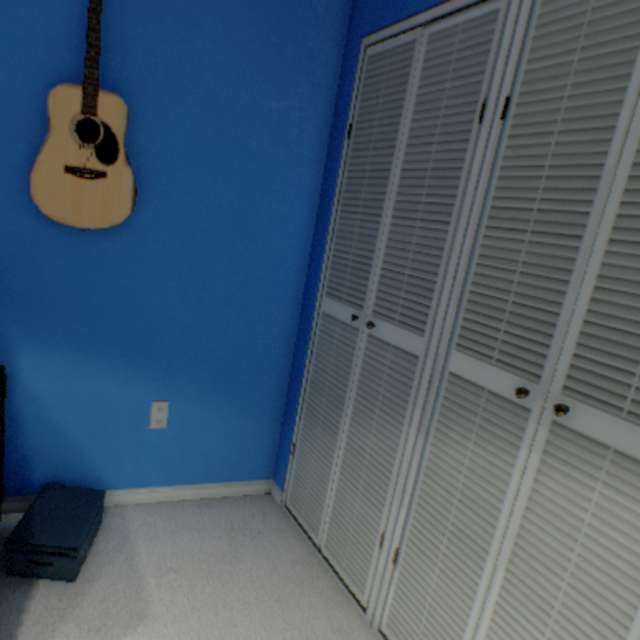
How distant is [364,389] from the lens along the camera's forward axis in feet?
6.69

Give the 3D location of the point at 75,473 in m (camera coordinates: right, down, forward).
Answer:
(-1.08, 0.68, 2.16)

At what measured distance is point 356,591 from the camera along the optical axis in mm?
1997

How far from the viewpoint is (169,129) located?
204cm

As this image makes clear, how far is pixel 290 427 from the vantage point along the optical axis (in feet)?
8.30

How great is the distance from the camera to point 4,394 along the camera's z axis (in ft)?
5.64

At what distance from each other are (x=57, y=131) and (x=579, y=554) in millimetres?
1979

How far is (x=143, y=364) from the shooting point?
2200mm

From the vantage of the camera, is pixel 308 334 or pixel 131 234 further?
pixel 308 334

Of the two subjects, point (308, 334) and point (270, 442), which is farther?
point (270, 442)

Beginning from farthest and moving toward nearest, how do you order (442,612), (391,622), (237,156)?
1. (237,156)
2. (391,622)
3. (442,612)

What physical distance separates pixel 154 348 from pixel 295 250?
765 mm

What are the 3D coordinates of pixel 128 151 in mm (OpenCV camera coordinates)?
(-743, -641, 1984)

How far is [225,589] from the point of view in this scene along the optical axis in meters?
1.92

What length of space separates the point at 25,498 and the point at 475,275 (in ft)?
6.50

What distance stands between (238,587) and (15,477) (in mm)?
1044

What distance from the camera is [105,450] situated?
220 cm

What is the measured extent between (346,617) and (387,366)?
0.94m

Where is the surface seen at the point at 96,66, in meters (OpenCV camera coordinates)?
(-0.77, -0.86, 1.78)

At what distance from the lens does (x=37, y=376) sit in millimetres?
1998

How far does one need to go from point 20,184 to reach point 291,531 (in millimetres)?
1842

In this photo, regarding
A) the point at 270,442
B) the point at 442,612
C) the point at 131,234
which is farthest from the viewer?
the point at 270,442

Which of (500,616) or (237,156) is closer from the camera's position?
(500,616)
